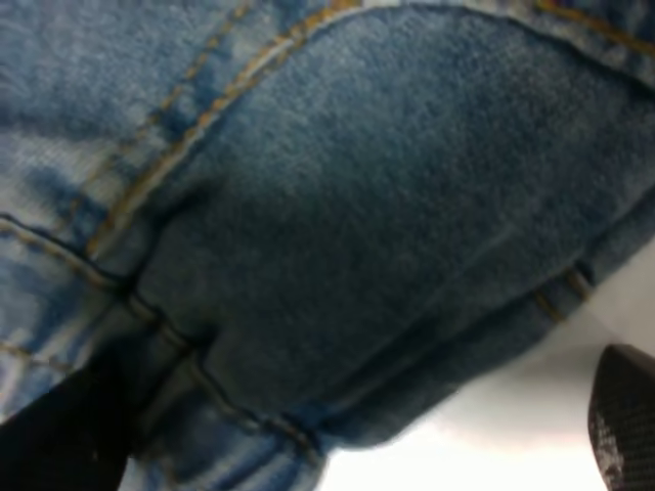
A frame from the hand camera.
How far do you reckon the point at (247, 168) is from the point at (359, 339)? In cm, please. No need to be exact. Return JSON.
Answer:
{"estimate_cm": 3}
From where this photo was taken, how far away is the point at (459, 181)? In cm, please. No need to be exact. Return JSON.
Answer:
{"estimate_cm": 9}
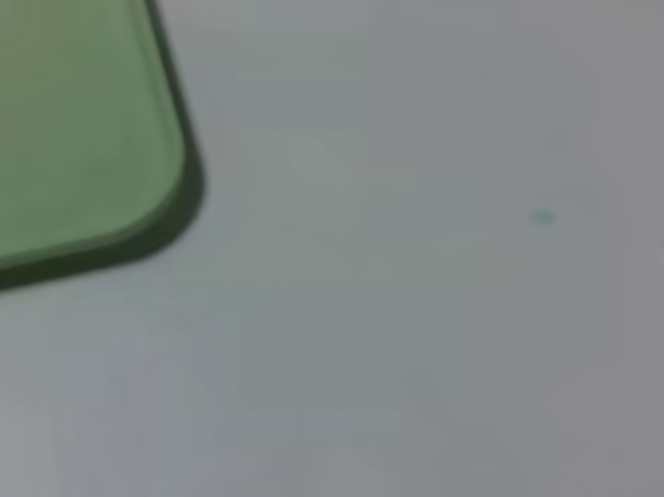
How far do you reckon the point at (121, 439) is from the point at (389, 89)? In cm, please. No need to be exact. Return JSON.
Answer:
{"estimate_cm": 16}
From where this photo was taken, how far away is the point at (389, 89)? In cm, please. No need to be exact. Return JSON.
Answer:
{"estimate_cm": 43}
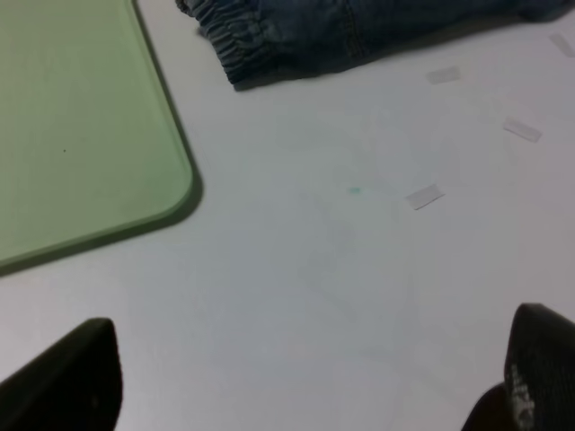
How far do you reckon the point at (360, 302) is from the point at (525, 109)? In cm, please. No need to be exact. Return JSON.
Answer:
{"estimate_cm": 23}
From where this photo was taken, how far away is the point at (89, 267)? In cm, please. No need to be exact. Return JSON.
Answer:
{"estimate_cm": 37}
